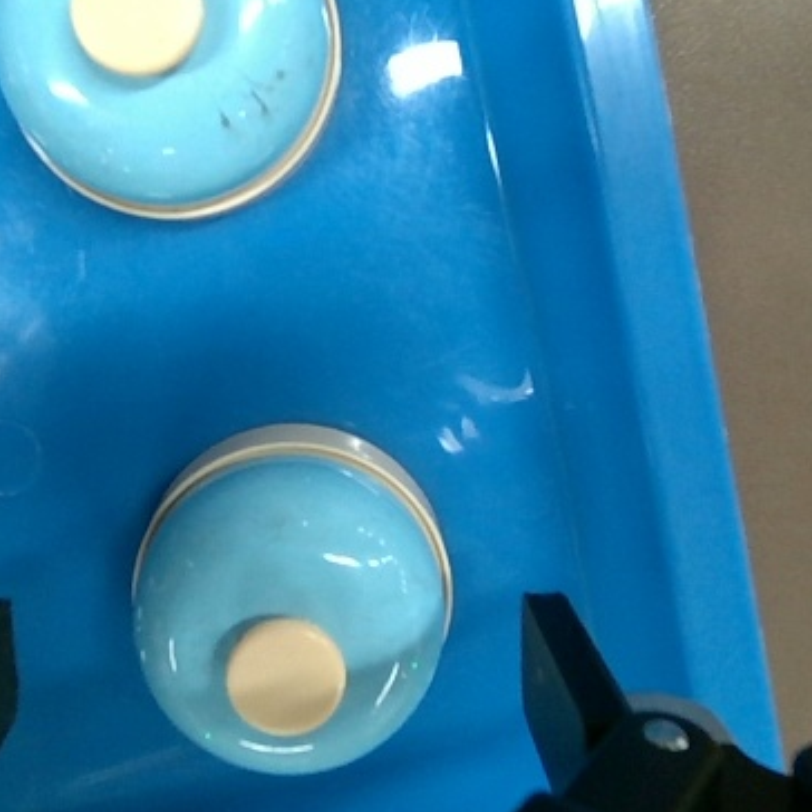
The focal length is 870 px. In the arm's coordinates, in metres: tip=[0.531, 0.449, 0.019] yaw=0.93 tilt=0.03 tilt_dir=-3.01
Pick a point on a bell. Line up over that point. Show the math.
Bell: pixel (295, 603)
Spot straight below the gripper: (267, 612)
Offset right in the image ≈ 0.006 m
Offset up in the image ≈ 0.009 m
Image right, in the arm's axes = (cos(yaw), sin(yaw)) = (cos(0.93), sin(0.93)) = (0.598, 0.802)
Image up, in the arm's axes = (-sin(yaw), cos(yaw)) = (-0.802, 0.598)
Move = offset right × image right + offset up × image up = 0.006 × (0.598, 0.802) + 0.009 × (-0.802, 0.598) = (-0.004, 0.010) m
Target = tip + move = (0.531, 0.449) + (-0.004, 0.010) = (0.527, 0.459) m
Length of the move = √((-0.004)² + 0.010²) = 0.011 m
Lined up before moving (within 0.02 m)? 0.011 < 0.02, so yes
